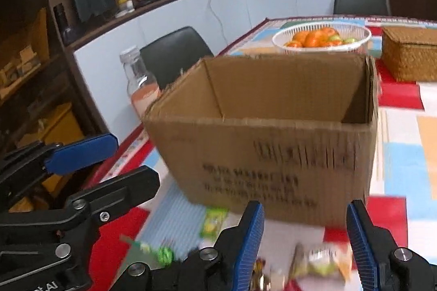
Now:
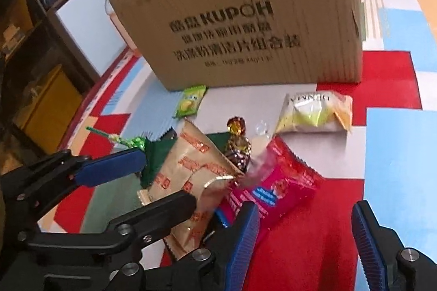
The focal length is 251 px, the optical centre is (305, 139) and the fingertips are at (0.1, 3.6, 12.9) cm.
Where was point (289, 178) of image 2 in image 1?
out of view
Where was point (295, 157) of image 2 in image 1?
out of view
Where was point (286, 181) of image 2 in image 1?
out of view
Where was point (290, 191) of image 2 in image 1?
out of view
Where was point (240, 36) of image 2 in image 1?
[266, 191]
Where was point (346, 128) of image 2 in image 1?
[346, 278]
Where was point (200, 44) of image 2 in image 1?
[229, 186]
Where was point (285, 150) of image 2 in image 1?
out of view
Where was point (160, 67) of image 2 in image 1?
[186, 185]
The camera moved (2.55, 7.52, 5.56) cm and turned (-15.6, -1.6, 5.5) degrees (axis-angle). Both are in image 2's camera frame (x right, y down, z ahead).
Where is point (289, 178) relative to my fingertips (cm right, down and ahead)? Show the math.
Same point in image 1: out of view, so can't triangulate
Depth ≈ 15.8 cm
Right of the camera = (x - centre x) · depth / focal length = (289 - 305) · 15.8 / 251 = -1.0 cm
Down from the camera = (y - centre y) · depth / focal length = (178 - 139) · 15.8 / 251 = 2.5 cm
From the fingertips = (right, down, depth) - fingertips = (-1.0, 2.5, 15.8) - (0.1, 3.6, 12.9) = (-1.1, -1.1, 2.9) cm
Would closing now pinch that exact spot? no
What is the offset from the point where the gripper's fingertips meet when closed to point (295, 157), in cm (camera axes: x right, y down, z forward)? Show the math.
Same point in image 1: out of view, so can't triangulate
Depth ≈ 16.9 cm
Right of the camera = (x - centre x) · depth / focal length = (295 - 305) · 16.9 / 251 = -0.7 cm
Down from the camera = (y - centre y) · depth / focal length = (157 - 139) · 16.9 / 251 = 1.2 cm
From the fingertips = (right, down, depth) - fingertips = (-0.7, 1.2, 16.9) - (0.1, 3.6, 12.9) = (-0.8, -2.4, 4.0) cm
Would closing now pinch that exact spot? no
